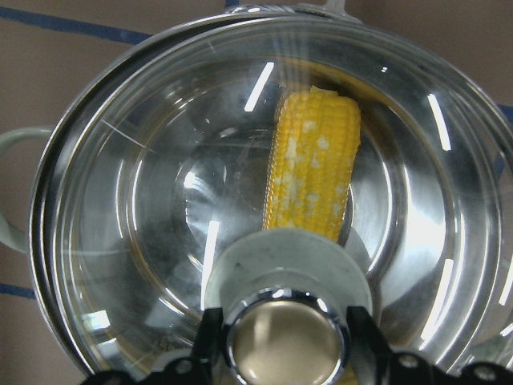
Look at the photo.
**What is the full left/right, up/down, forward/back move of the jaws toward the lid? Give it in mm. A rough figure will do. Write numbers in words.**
left eighty-six millimetres / up sixty-five millimetres / forward one hundred nine millimetres

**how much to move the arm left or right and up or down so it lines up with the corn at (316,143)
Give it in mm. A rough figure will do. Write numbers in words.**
right twenty-one millimetres / up eighty-one millimetres

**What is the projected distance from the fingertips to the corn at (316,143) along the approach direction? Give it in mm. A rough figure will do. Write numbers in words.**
sixty millimetres

